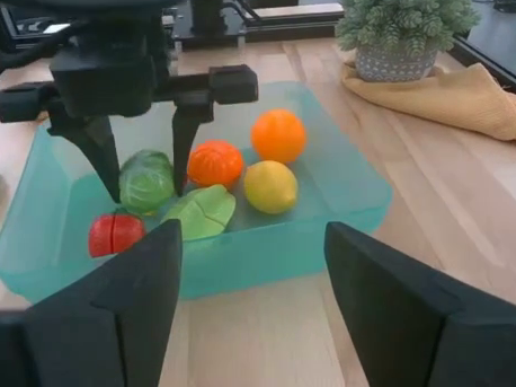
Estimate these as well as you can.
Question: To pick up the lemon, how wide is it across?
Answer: 4.4 cm

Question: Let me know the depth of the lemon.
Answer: 29.4 cm

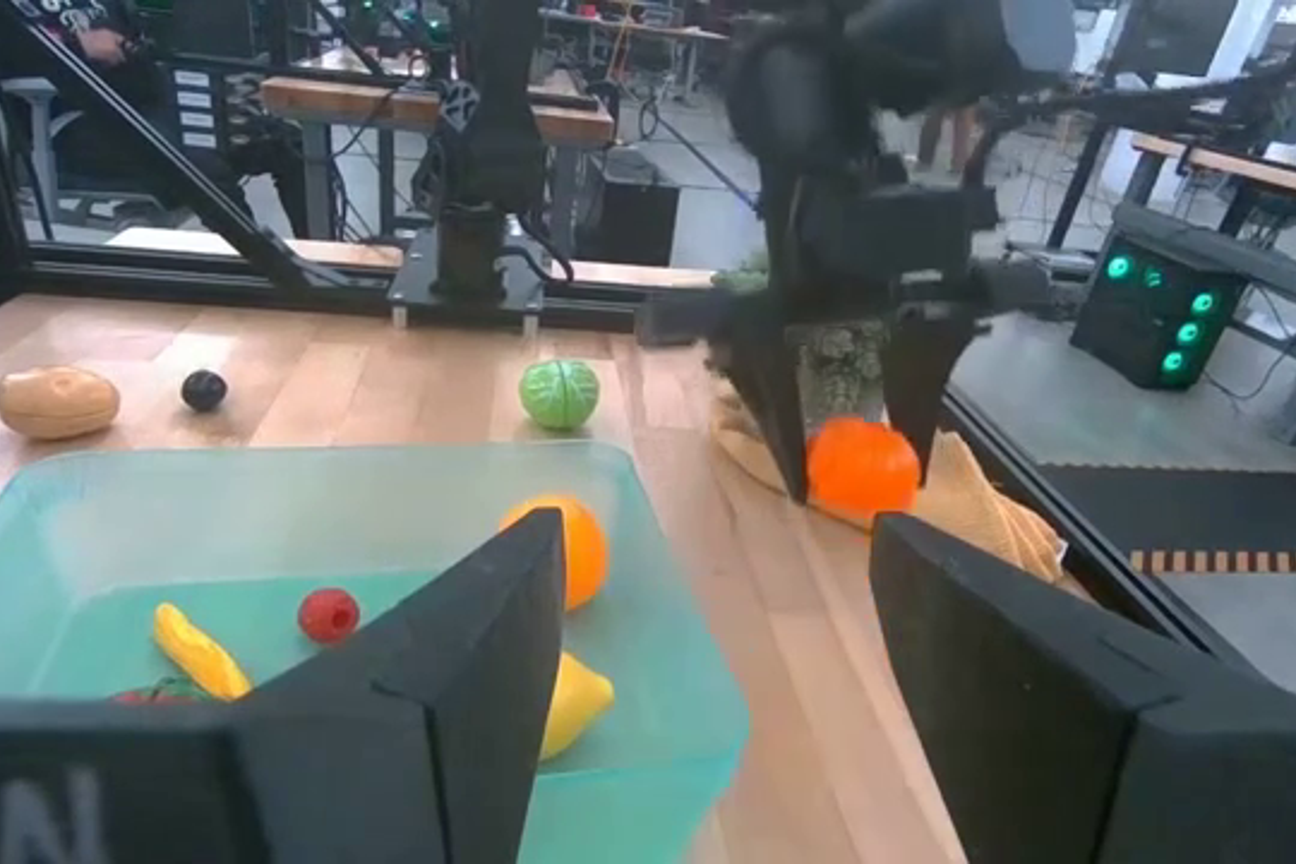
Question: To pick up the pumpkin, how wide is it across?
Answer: 4.8 cm

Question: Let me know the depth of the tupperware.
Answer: 28.0 cm

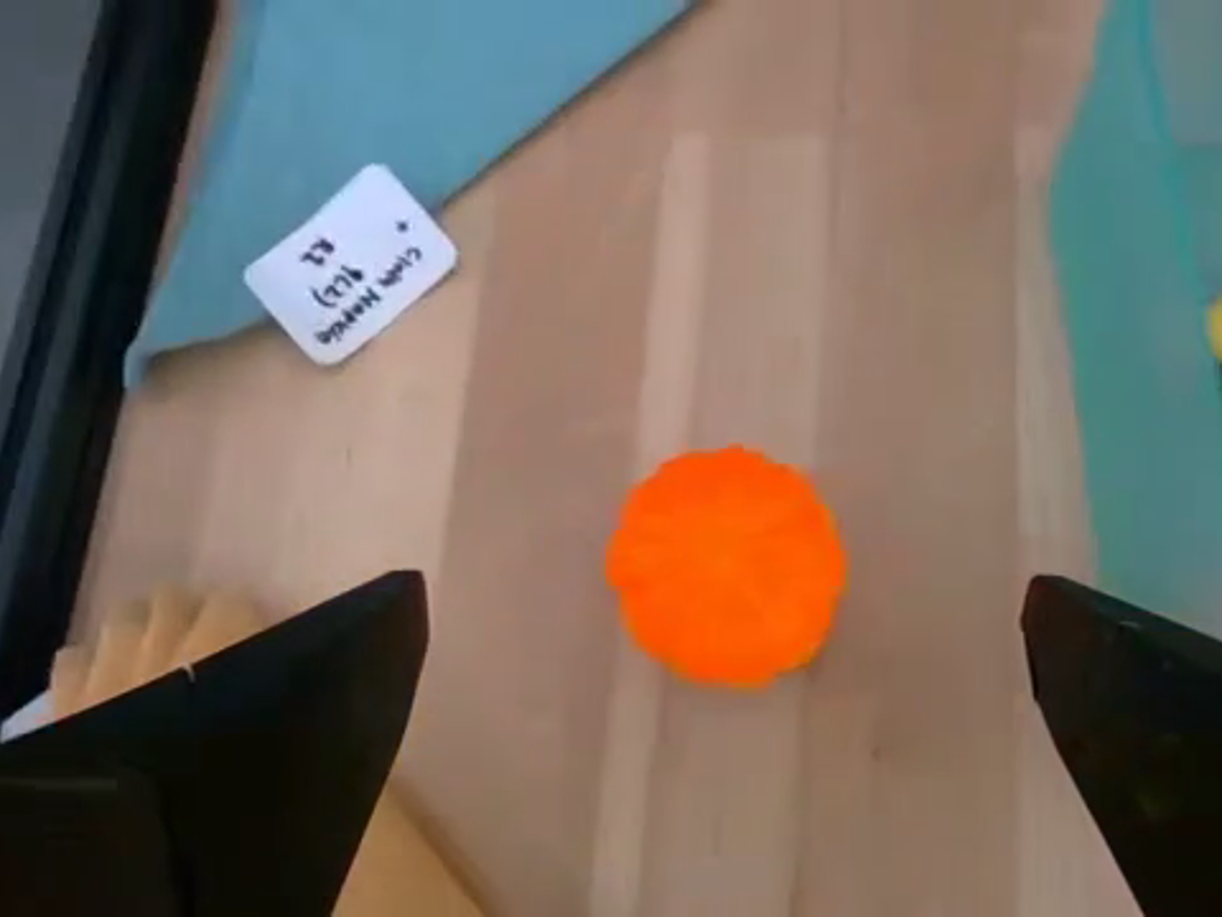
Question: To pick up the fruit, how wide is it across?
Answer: 4.9 cm

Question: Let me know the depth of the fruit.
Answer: 16.4 cm

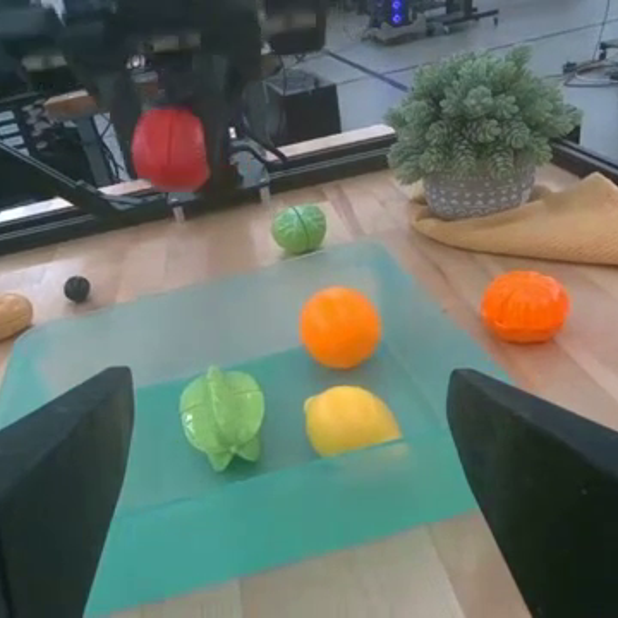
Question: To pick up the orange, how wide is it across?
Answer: 5.1 cm

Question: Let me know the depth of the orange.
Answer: 35.5 cm

